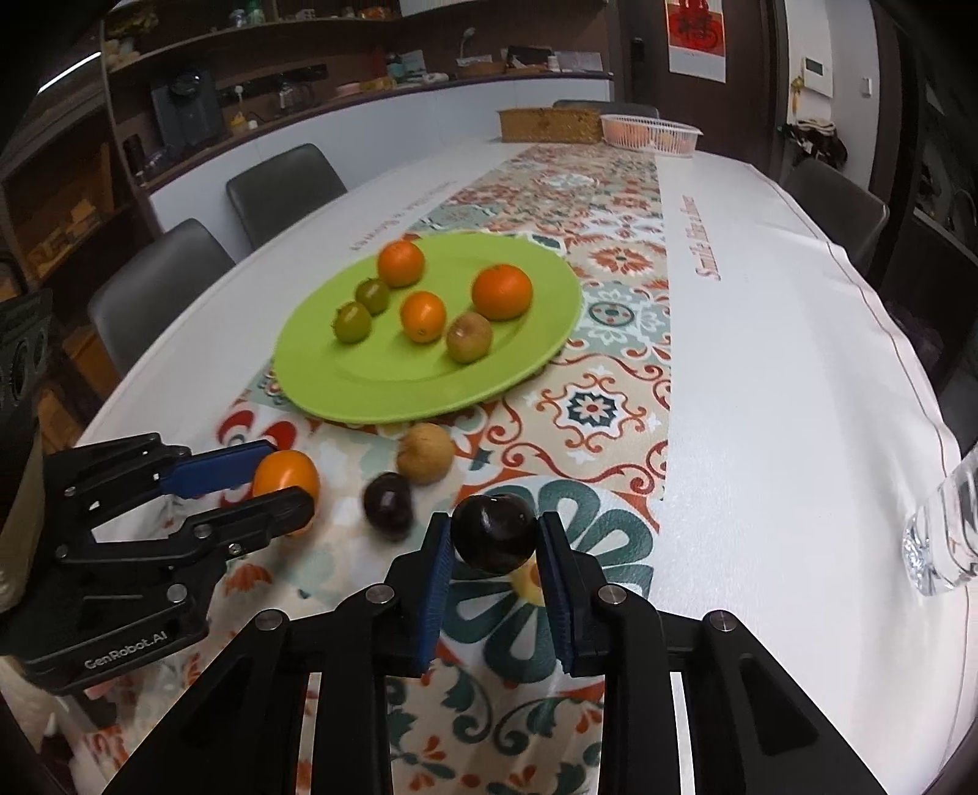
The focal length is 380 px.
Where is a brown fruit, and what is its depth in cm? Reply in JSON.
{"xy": [470, 332], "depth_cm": 20.2}
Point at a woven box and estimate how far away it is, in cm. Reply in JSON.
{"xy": [524, 125], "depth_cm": 74.9}
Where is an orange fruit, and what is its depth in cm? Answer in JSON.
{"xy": [500, 288], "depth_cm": 22.4}
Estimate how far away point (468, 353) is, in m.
0.206
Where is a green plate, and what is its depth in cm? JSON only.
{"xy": [378, 379], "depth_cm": 21.9}
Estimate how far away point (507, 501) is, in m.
0.113
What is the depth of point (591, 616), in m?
0.073
